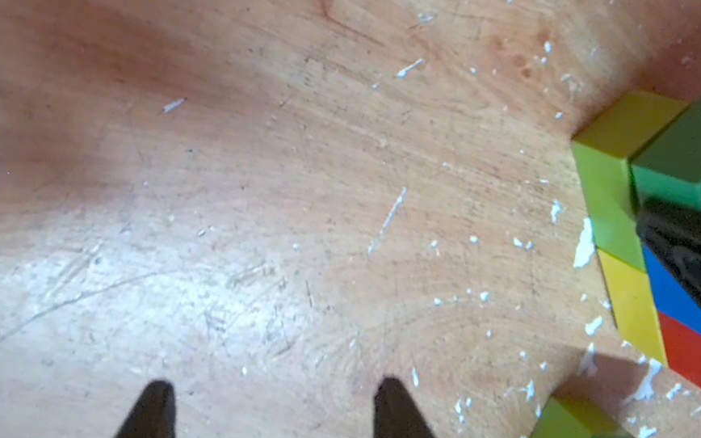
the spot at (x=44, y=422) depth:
14 centimeters
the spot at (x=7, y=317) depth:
12 centimeters
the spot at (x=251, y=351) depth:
16 centimeters
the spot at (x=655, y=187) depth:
19 centimeters
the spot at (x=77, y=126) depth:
11 centimeters
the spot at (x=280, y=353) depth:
17 centimeters
